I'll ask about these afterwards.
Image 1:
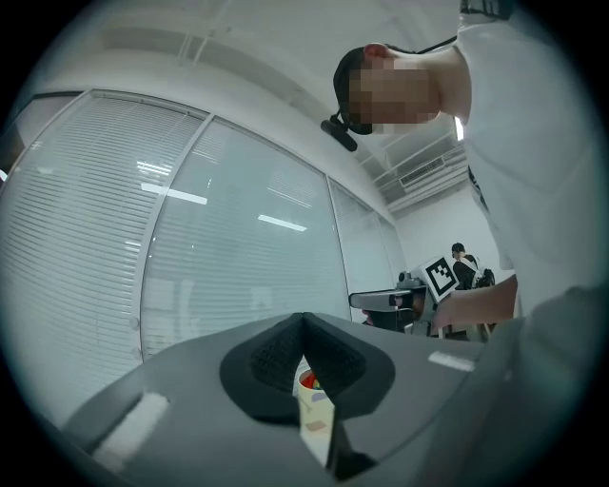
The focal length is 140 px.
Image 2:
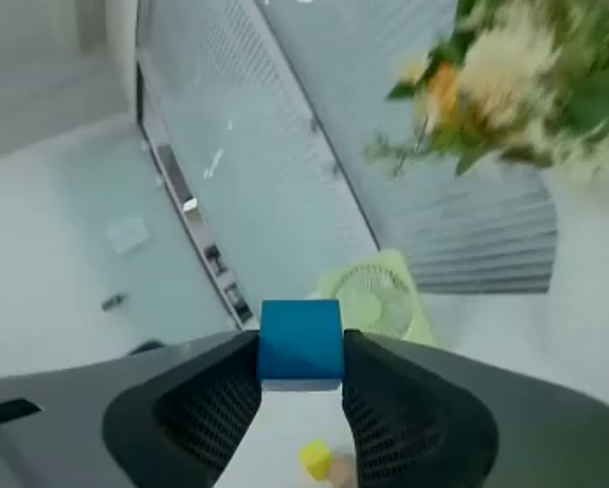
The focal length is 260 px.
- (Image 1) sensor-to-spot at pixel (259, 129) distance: 89.0 centimetres
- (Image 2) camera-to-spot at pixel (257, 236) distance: 95.5 centimetres
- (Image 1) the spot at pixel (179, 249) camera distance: 41.7 centimetres
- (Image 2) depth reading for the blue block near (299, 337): 10.2 centimetres
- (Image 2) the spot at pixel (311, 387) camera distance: 10.4 centimetres
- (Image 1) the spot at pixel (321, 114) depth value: 161.1 centimetres
